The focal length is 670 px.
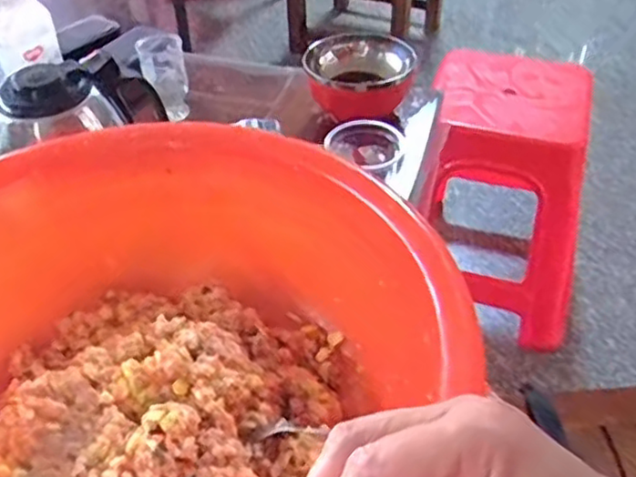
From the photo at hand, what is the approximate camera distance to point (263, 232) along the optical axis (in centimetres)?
54.2

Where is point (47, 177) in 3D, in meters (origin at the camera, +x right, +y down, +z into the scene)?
(-0.208, -0.047, 0.516)

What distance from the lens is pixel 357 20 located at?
2652mm

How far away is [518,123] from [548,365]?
50.4 cm

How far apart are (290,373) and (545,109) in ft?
3.203

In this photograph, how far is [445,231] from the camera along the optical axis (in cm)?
174.0

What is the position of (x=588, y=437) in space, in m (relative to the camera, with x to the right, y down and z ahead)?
(0.327, 0.241, 0.812)

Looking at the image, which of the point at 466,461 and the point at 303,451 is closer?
the point at 466,461

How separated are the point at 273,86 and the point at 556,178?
0.645 meters

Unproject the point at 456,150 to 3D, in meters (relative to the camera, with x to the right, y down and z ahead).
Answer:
(0.257, -0.163, 1.241)

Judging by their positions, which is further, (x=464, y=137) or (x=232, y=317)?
(x=464, y=137)

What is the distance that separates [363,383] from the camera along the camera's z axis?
0.489 meters

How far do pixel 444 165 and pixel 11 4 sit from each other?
2.766 feet

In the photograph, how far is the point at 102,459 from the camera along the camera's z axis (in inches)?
15.85

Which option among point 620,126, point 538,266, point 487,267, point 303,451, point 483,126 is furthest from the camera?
point 620,126

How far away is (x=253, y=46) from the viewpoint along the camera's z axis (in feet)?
8.094

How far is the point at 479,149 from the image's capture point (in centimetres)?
122.7

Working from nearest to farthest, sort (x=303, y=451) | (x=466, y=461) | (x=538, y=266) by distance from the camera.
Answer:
(x=466, y=461) → (x=303, y=451) → (x=538, y=266)

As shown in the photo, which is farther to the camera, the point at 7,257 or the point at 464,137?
the point at 464,137

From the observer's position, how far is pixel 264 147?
51.1 centimetres

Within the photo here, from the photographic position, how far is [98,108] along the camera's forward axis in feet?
1.934

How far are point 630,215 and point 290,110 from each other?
1289 millimetres

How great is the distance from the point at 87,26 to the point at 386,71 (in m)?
0.393
